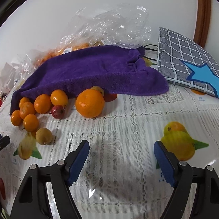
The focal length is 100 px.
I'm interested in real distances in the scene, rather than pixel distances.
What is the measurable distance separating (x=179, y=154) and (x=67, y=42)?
21.48 inches

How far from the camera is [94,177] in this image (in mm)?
99

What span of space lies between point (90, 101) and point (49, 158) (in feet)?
0.334

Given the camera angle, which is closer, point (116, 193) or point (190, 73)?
point (116, 193)

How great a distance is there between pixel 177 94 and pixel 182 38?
297 mm

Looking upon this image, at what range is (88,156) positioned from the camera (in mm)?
117

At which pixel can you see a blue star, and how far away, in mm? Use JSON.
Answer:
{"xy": [206, 75], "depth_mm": 168}

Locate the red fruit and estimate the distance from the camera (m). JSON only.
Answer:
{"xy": [58, 112], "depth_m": 0.154}

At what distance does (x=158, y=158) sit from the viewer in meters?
0.087

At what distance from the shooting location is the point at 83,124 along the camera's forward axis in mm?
152

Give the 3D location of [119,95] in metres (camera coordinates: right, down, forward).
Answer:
(0.017, -0.025, 0.182)

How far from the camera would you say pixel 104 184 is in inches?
3.62

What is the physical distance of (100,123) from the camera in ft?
0.488

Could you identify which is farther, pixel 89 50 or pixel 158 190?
pixel 89 50

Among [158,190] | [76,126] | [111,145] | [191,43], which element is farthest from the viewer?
[191,43]

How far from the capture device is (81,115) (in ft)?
0.540

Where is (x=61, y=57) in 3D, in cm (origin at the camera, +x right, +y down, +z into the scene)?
(-17.9, -19.0, 31.9)

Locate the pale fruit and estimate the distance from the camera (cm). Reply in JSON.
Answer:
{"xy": [43, 136], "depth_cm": 12.5}

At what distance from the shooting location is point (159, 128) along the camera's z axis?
0.427 ft

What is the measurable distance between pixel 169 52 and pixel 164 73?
123 mm
